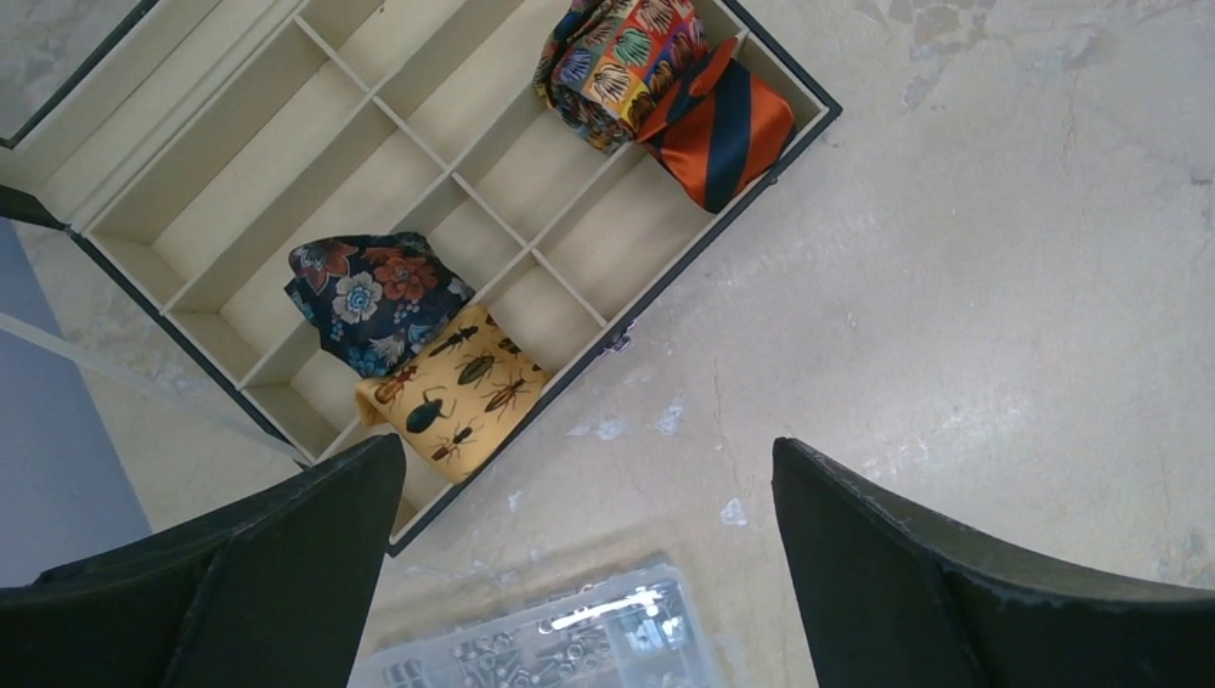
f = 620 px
how wide the fabric at pixel (377, 293) is, in cm? Digits only. Answer: 7.6
